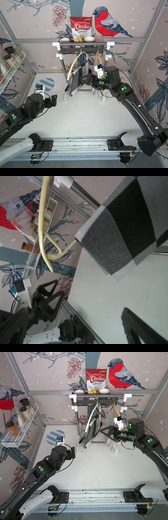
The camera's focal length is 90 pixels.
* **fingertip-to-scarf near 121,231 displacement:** right: 0.10 m, up: 0.04 m, forward: 0.16 m
